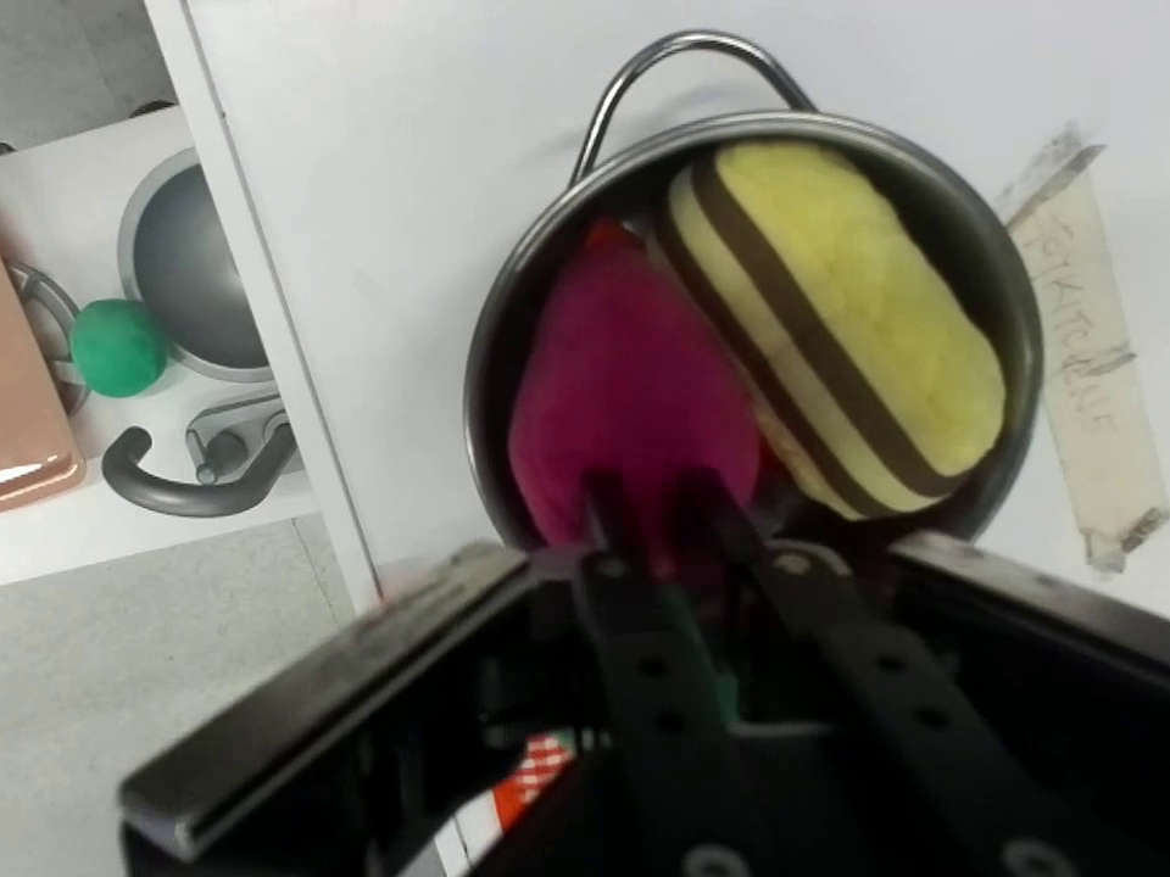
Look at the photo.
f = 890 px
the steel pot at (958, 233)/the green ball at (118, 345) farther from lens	the green ball
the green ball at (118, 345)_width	58 mm
